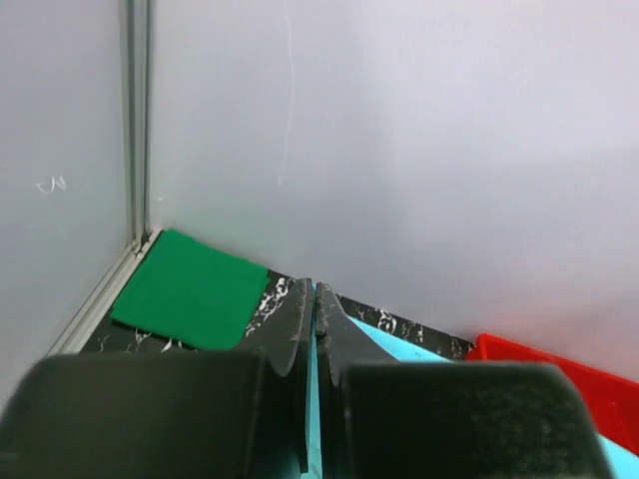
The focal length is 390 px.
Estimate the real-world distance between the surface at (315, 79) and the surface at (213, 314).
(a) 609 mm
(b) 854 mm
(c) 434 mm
c
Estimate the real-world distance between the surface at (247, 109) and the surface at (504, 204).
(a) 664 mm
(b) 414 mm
b
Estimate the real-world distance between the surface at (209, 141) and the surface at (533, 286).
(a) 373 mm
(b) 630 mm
b
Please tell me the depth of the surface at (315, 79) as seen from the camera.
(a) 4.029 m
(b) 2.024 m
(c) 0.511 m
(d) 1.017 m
c
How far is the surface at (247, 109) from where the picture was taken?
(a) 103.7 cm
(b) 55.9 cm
b
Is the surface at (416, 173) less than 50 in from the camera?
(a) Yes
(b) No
a
